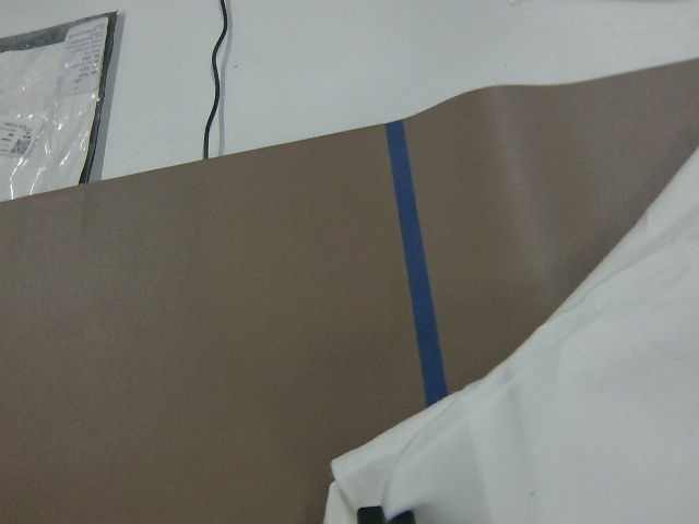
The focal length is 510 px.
Compared to pixel x=378, y=254, how much farther from the lens is pixel x=168, y=171? Estimated 4.5cm.
Let me know the depth of pixel x=116, y=260. Close to 29.2cm.
depth of pixel x=690, y=69 About 26.3cm from the camera.
If I'm looking through this camera, how far away is pixel x=25, y=82? It's 51.7cm away.
Give the 3D distance separating pixel x=130, y=288 and pixel x=690, y=69. That's roughly 32.2cm.
